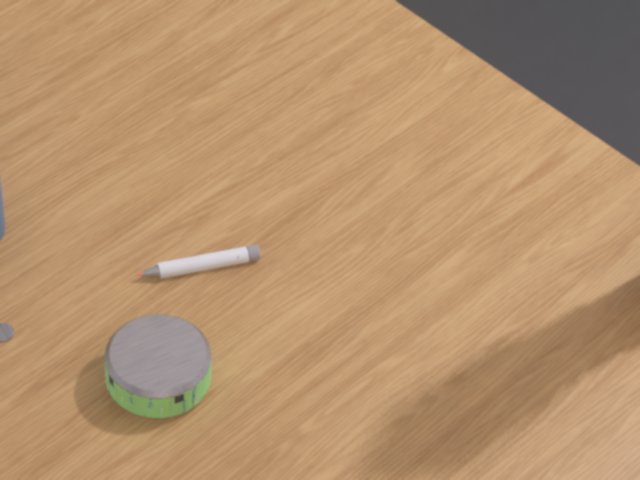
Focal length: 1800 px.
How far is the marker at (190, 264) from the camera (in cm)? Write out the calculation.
Real span ≈ 10.7 cm
Endpoints: (136, 275), (259, 251)
Apparent span = √((259 − 136)² + (275 − 251)²) = 125 px
Distance = focal length × real span / apparent span = 1800 × 10.7 / 125 = 154.1 cm
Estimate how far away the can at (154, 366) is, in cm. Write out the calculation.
Real span ≈ 8.3 cm
Endpoints: (105, 366), (210, 366)
Apparent span = 210 − 105 = 105 px
Distance = focal length × real span / apparent span = 1800 × 8.3 / 105 = 142.3 cm
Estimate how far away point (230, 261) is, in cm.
153.7
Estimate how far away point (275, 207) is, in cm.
159.4
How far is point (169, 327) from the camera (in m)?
1.45
